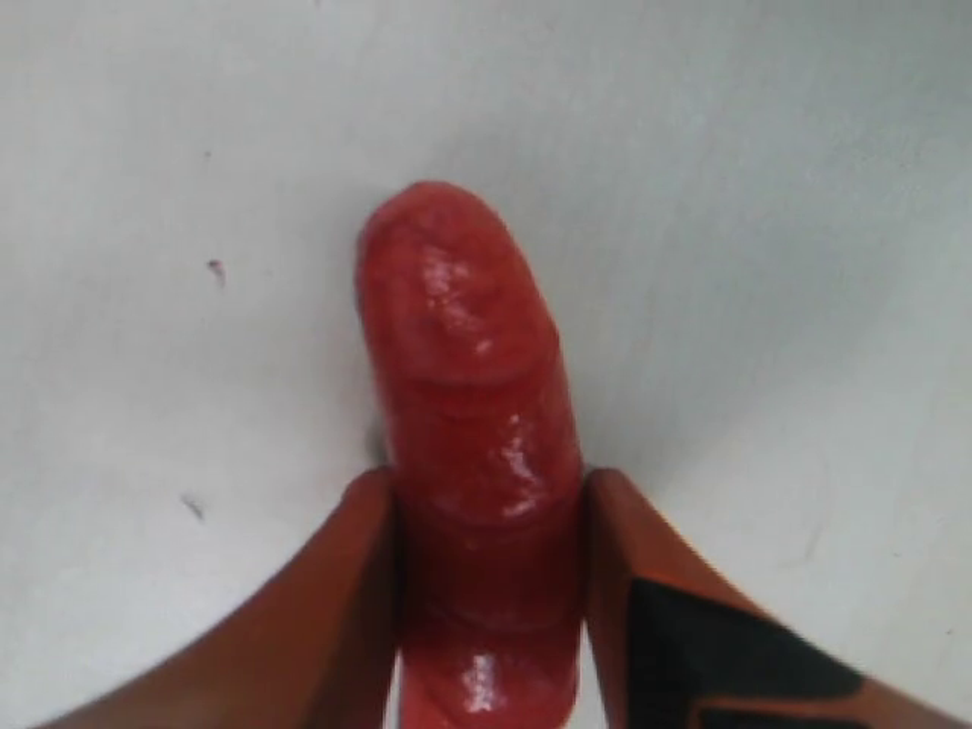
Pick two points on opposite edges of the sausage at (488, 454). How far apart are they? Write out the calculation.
True span ≈ 2.7 cm
Opposite edges: (393, 464), (579, 446)
Span in pixels = sqrt((579 - 393)^2 + (464 - 446)^2) = 187 px
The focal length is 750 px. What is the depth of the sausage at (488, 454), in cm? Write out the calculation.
Distance = focal length * true span / span in pixels = 750 * 2.7 / 187 = 10.8 cm
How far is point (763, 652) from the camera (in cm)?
6.9
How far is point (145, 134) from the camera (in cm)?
10.8
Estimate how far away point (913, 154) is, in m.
0.122
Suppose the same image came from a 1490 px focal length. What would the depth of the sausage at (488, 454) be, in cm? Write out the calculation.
Distance = focal length * true span / span in pixels = 1490 * 2.7 / 187 = 21.5 cm
